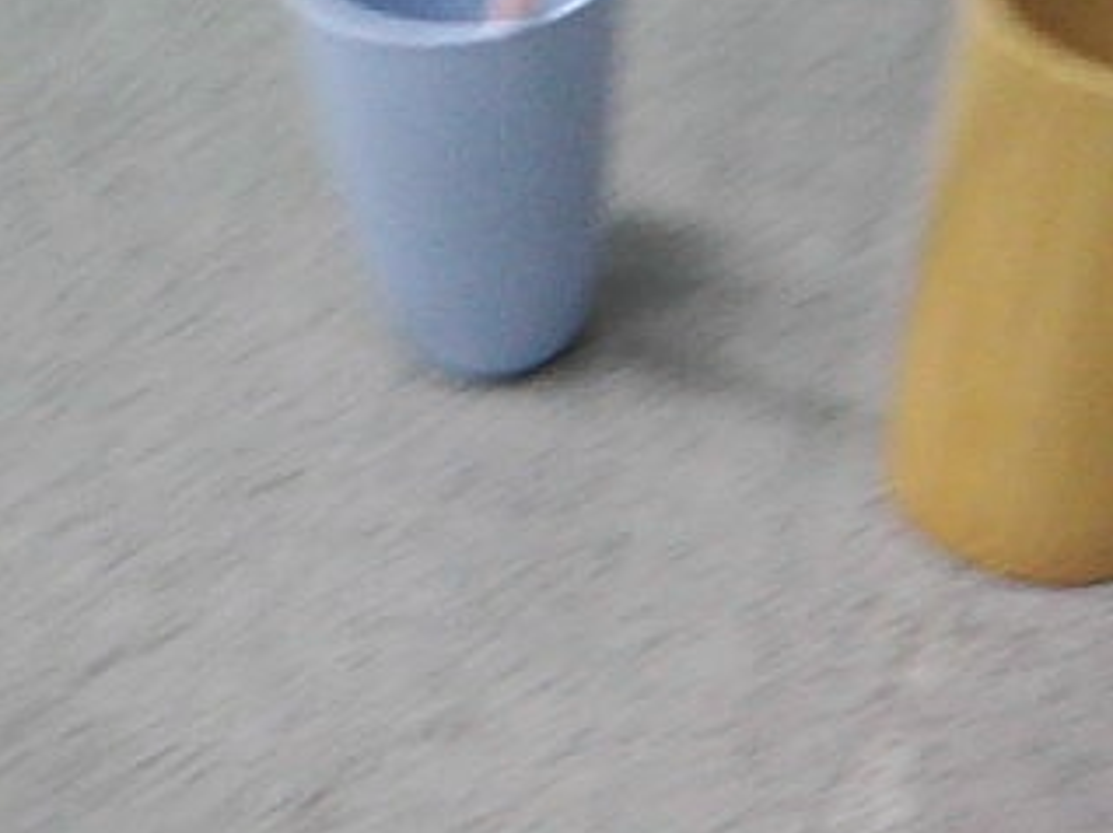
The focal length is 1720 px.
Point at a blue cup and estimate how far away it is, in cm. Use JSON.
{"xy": [463, 124], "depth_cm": 39.0}
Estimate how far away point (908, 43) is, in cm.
58.2
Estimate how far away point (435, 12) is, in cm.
44.2
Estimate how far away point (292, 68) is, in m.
0.565
